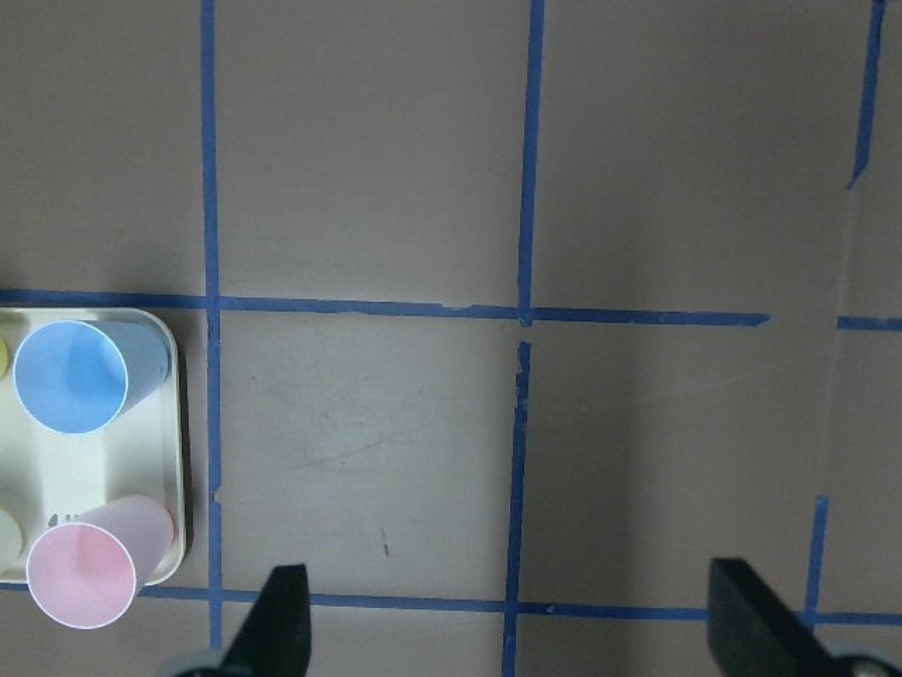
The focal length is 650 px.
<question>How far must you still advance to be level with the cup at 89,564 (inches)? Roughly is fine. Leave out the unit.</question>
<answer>12</answer>
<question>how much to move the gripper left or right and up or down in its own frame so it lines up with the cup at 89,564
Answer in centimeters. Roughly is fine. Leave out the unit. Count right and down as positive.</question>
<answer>[-28, 14]</answer>
